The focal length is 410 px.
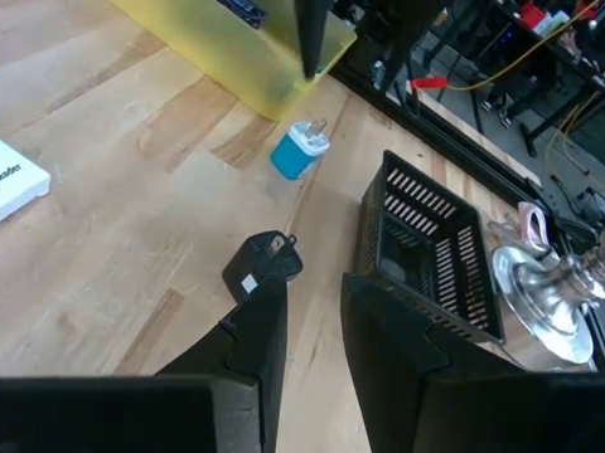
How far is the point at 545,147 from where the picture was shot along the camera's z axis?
3.95m

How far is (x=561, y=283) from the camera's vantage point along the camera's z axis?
38.3cm

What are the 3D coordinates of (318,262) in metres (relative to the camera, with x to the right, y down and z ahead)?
(0.012, 0.028, 0.319)

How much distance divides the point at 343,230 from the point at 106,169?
19.5 centimetres

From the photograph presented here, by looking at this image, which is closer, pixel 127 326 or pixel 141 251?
pixel 127 326

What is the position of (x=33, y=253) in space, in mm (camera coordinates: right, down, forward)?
(-141, 14, 207)

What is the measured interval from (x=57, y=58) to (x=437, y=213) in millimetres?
351

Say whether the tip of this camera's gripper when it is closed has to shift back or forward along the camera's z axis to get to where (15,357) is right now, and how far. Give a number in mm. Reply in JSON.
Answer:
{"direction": "forward", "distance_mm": 66}

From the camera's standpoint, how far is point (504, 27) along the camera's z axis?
3501mm

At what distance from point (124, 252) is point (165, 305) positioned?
0.04 meters

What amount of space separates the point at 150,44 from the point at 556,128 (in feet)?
14.17

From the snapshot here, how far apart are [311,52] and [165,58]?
17.3cm

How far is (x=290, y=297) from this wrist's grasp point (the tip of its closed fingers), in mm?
176

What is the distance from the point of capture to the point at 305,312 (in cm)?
28.2

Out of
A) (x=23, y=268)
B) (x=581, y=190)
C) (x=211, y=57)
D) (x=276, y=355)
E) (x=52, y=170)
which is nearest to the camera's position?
(x=276, y=355)

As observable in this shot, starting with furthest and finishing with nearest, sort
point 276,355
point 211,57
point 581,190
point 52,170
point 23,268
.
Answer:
point 581,190
point 211,57
point 52,170
point 23,268
point 276,355

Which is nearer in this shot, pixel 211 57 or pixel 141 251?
pixel 141 251

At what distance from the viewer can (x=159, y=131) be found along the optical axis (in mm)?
312

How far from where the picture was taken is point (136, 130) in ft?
0.98

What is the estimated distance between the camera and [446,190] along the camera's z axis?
0.39 meters

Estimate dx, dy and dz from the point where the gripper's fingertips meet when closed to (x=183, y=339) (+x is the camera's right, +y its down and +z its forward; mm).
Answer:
(-71, 44, 113)

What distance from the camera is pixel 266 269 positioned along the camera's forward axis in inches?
9.35

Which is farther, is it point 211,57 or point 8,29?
point 211,57

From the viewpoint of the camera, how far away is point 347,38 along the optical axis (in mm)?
497

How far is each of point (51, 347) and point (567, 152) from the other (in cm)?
465.0

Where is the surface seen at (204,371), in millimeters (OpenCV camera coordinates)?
(-14, 21, 59)

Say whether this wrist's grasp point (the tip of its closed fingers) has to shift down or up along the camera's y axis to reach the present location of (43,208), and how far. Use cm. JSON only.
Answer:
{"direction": "up", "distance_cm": 2.8}
